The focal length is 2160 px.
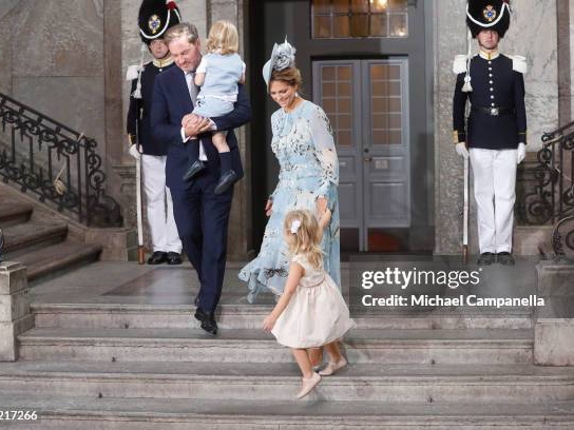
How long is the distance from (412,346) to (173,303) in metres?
2.53

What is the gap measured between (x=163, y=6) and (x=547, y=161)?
4189 millimetres

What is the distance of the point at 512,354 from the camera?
14373mm

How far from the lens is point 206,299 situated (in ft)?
48.8

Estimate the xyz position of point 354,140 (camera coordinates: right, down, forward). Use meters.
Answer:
(0.83, -0.92, 26.74)

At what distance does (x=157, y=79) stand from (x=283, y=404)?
2602 mm

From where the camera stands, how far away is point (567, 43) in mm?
23312

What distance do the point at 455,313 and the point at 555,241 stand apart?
1.22 metres

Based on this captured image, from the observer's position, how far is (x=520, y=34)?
73.5ft

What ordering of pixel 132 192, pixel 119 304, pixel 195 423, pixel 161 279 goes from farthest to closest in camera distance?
pixel 132 192
pixel 161 279
pixel 119 304
pixel 195 423

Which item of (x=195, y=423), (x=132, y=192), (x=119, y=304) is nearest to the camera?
(x=195, y=423)

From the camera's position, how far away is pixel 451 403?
13.6 meters

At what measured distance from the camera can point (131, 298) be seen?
16916 mm

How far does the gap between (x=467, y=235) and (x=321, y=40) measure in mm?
5467

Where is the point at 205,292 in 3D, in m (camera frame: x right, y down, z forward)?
(-0.56, 0.53, 14.82)

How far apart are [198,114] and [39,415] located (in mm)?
2325

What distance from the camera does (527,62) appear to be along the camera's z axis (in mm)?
22432

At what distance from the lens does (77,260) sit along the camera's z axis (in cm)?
2128

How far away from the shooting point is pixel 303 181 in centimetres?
1441

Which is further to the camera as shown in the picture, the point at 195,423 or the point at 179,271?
the point at 179,271

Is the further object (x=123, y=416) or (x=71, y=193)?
(x=71, y=193)

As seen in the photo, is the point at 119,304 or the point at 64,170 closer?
the point at 119,304

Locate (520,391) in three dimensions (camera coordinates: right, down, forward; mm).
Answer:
(1482, 1121, 13686)
